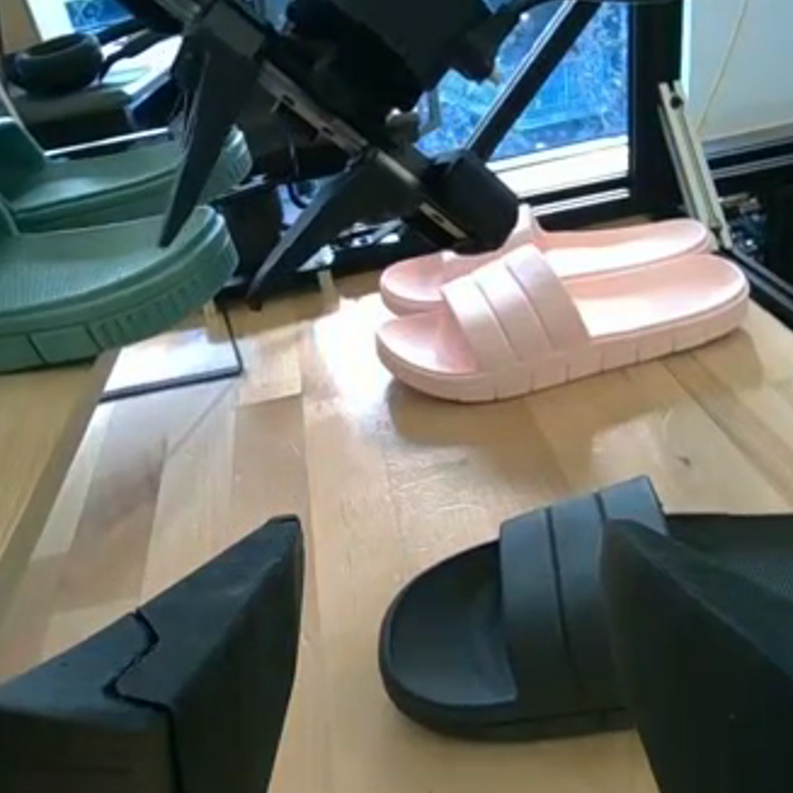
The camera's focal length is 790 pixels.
Input: Which would a lidar pulse from the camera bounce back from sooner: the askew black slide at [493, 639] or the pale pink slide at [527, 331]?
Output: the askew black slide
Input: If the picture loses rows of pixels from its top, does the pale pink slide at [527, 331] outlast the askew black slide at [493, 639]?
Output: no
Input: Seen from the camera, to align the gripper with the pale pink slide at [527, 331], should I move the gripper right or left?
Output: right
Input: Of the askew black slide at [493, 639] and the pale pink slide at [527, 331], is the pale pink slide at [527, 331] the one that isn't nearer the camera?
Output: yes
